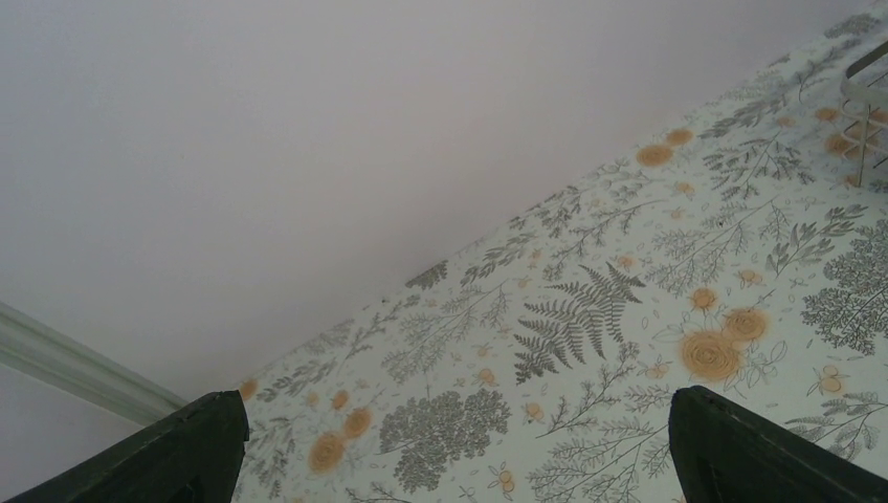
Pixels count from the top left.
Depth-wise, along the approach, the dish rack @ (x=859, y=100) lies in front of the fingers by 12.0 inches.
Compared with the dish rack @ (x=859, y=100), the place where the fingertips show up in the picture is lower.
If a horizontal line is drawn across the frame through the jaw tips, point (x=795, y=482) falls below it.
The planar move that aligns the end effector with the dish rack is 12.6 inches to the right and 1.2 inches up.
